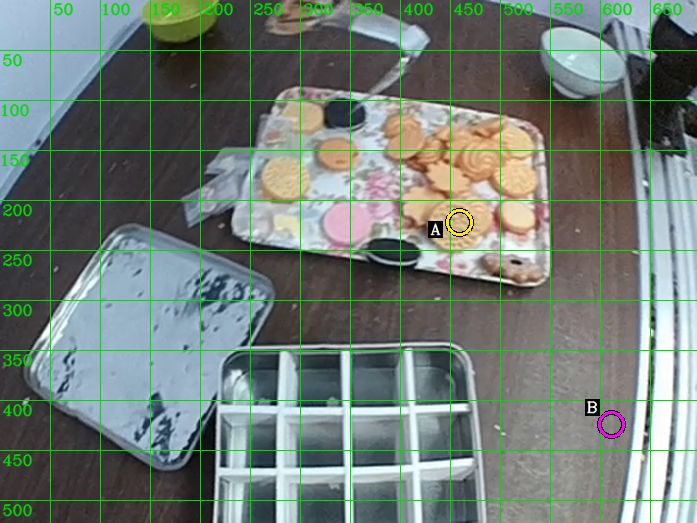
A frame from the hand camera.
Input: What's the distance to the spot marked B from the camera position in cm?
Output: 37.6
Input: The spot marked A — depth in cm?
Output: 43.5
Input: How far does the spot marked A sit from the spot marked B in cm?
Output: 22.3
